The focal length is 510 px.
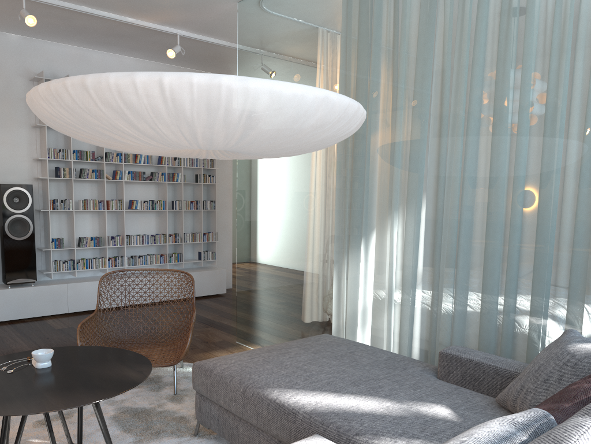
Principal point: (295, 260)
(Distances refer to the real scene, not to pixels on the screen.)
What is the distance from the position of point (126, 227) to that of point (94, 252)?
0.46 metres

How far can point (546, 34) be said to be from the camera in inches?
90.2

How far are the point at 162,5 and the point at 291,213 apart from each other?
2086 mm

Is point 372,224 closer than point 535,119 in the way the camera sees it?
No

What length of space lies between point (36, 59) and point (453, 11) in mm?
4338

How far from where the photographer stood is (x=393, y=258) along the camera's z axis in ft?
9.98

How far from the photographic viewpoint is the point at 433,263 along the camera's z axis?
283cm

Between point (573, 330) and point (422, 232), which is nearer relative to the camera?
point (573, 330)

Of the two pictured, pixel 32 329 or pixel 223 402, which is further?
pixel 32 329

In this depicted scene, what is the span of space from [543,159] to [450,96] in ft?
2.02

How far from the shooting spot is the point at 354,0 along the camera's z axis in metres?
3.14

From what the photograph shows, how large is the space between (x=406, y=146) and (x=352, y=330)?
1.21 meters

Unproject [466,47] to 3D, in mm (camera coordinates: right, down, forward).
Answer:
(869, -1078, 2591)

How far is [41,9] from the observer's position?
4.32 metres

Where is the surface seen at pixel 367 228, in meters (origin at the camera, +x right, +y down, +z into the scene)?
(0.45, -0.20, 3.18)

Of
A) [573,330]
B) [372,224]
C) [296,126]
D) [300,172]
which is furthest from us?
[300,172]

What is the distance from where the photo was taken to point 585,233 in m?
2.22

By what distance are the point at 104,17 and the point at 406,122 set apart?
3016mm

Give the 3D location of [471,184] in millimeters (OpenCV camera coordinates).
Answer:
(903, -389, 2623)

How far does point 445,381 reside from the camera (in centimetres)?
239

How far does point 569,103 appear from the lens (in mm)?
2238

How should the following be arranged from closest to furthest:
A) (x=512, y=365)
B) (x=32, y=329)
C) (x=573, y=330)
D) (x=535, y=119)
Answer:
(x=573, y=330)
(x=512, y=365)
(x=535, y=119)
(x=32, y=329)

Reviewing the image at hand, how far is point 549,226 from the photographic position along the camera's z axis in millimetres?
2335
